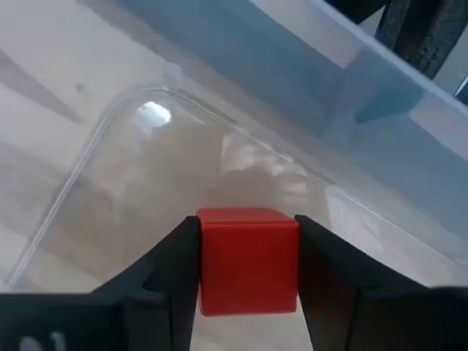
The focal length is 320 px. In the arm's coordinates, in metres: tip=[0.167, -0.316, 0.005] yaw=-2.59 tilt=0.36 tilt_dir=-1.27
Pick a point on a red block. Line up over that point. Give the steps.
Red block: at (250, 237)
Going straight down, the gripper lands at: (242, 231)
Gap right in the picture ≈ -0.001 m
Gap up in the picture ≈ 0.001 m
Picture right, in the arm's axes = (cos(yaw), sin(yaw)) = (cos(-2.59), sin(-2.59)) = (-0.852, -0.524)
Picture up, in the arm's axes = (-sin(yaw), cos(yaw)) = (0.524, -0.852)
Move = gap right × picture right + gap up × picture up = -0.001 × (-0.852, -0.524) + 0.001 × (0.524, -0.852) = (0.001, 0.000) m
New position = tip + move = (0.167, -0.316) + (0.001, 0.000) = (0.168, -0.316) m
Length of the move = √(0.001² + 0.000²) = 0.001 m
Lined up before moving (within 0.02 m)? 0.001 < 0.02, so yes
